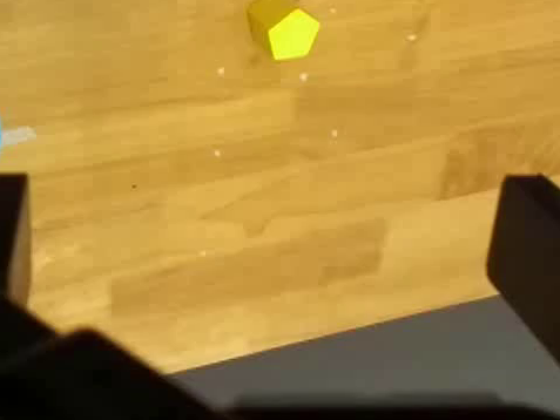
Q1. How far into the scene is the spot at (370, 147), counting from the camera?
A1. The spot at (370, 147) sits about 0.776 meters away.

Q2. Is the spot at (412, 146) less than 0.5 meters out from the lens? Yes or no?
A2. no

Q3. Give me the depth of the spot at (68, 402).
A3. 0.086 meters.

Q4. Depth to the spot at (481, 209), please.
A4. I'd estimate 0.882 meters.

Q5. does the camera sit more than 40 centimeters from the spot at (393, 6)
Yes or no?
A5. yes

